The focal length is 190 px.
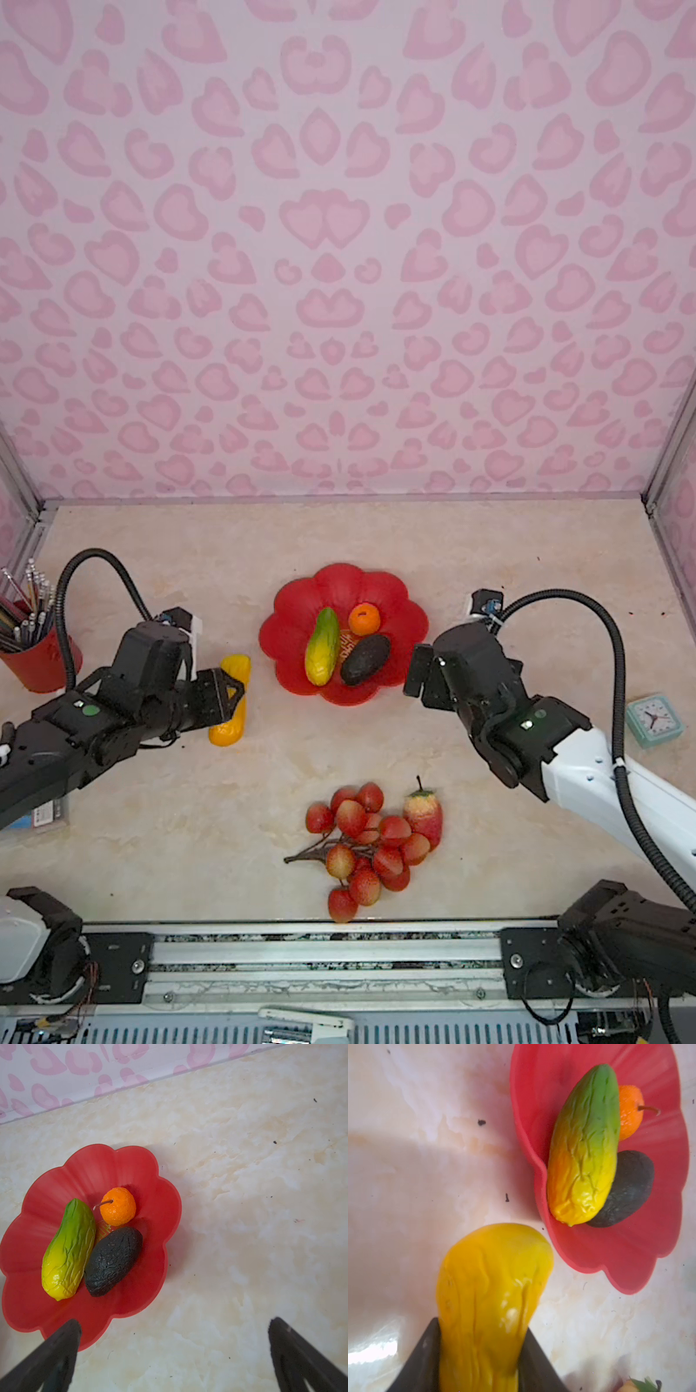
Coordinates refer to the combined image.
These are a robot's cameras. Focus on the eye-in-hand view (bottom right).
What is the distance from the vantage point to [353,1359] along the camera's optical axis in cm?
9.3

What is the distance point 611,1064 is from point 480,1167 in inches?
7.47

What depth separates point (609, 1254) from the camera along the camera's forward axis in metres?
0.201

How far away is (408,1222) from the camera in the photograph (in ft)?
0.373

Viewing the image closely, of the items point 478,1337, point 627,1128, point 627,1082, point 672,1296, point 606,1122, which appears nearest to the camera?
point 478,1337

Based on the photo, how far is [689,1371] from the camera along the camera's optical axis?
440 millimetres

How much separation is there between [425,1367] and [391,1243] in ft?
0.247

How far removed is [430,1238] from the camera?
123 millimetres

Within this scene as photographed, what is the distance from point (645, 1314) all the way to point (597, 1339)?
0.115m

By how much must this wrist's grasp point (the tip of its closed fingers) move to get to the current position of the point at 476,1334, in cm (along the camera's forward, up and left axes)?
(-2.2, 1.0, -0.6)

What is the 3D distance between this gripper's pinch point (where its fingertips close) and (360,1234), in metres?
0.082

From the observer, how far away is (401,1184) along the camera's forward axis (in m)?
0.111

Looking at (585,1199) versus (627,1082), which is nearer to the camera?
(585,1199)

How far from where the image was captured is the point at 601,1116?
16.8cm

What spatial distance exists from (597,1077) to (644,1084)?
4.51 inches

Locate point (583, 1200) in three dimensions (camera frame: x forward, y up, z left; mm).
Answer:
(161, 12, -44)

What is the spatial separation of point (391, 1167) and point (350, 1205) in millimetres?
32

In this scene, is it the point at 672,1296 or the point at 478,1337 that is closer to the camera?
the point at 478,1337

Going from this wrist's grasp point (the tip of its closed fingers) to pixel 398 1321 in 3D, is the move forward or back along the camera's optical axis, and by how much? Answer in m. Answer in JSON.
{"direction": "forward", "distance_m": 0.018}

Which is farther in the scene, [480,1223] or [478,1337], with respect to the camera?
[480,1223]

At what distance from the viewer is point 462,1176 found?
13.9 cm

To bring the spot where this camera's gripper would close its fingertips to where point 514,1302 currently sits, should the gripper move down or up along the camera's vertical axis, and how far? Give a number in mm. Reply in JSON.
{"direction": "up", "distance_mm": 21}

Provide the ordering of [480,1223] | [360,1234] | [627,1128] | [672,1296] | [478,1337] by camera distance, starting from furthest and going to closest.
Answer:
[672,1296]
[627,1128]
[480,1223]
[360,1234]
[478,1337]

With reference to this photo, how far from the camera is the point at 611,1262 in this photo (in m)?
0.194

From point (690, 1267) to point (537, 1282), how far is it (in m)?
0.472

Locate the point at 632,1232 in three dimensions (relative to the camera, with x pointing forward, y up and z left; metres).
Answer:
(0.240, -0.015, -0.112)

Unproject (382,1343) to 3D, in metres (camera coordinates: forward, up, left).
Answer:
(0.103, -0.073, 0.085)
